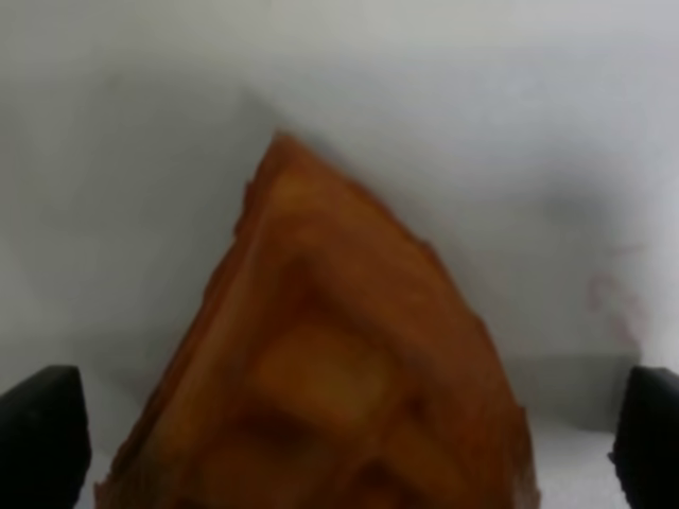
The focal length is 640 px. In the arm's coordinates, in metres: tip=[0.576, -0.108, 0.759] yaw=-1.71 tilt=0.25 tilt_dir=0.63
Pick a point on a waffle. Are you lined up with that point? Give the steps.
Waffle: at (341, 371)
Where the gripper would land: (355, 416)
Gap right in the image ≈ 0.000 m
Gap up in the image ≈ 0.019 m
Image right, in the arm's axes = (cos(yaw), sin(yaw)) = (cos(-1.71), sin(-1.71)) = (-0.139, -0.990)
Image up, in the arm's axes = (-sin(yaw), cos(yaw)) = (0.990, -0.139)
Move = gap right × image right + gap up × image up = 0.000 × (-0.139, -0.990) + 0.019 × (0.990, -0.139) = (0.019, -0.003) m
Target = tip + move = (0.576, -0.108) + (0.019, -0.003) = (0.595, -0.111) m
Distance to move = √(0.019² + (-0.003)²) = 0.019 m
Lined up (within 0.02 m)? 0.019 < 0.02, so yes
